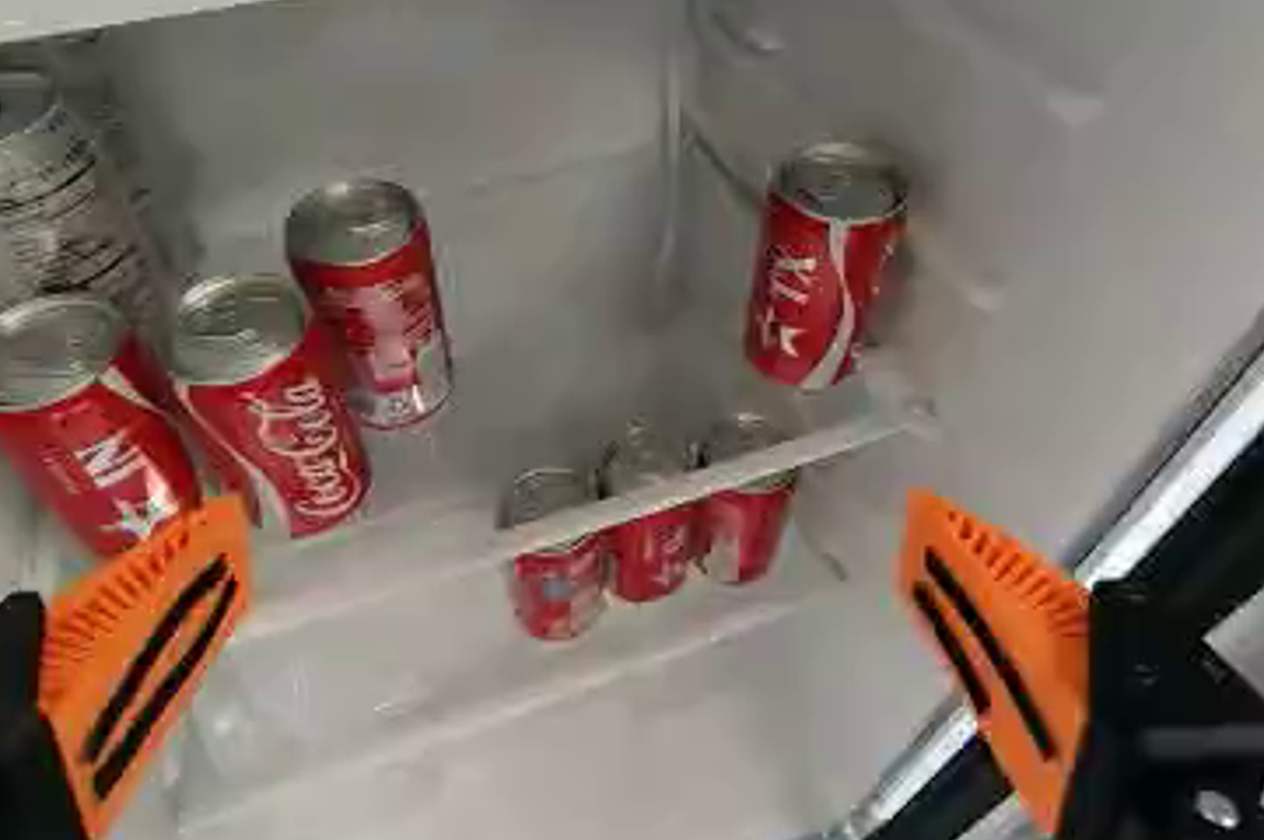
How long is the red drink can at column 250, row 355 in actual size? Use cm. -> Roughly 10.7 cm at its longest.
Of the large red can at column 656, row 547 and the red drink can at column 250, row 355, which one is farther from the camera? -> the large red can
